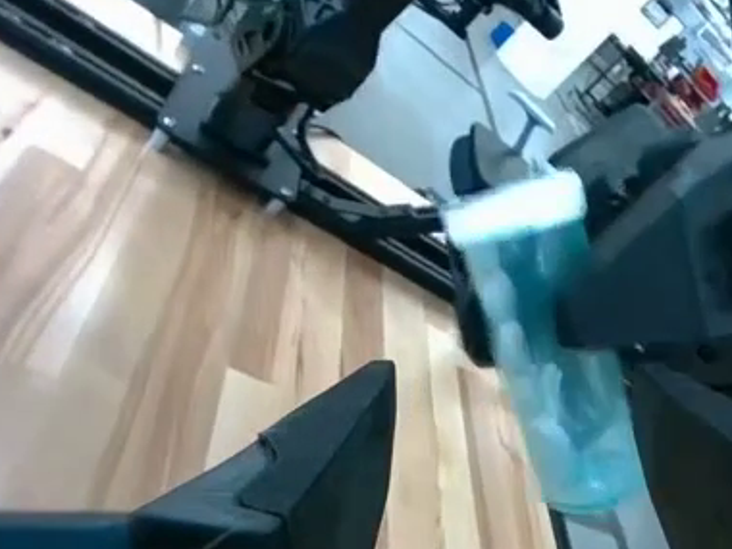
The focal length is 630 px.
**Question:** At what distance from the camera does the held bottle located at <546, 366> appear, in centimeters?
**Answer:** 11.6 cm.

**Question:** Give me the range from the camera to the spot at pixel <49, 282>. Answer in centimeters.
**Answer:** 40.2 cm.

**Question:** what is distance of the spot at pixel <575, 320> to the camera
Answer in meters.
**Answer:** 0.115 m.

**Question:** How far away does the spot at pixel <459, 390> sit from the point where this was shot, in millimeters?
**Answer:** 589 mm.

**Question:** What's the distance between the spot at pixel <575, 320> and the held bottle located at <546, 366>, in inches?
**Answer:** 0.4 in.

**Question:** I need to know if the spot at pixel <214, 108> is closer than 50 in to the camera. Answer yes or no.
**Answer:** Yes.

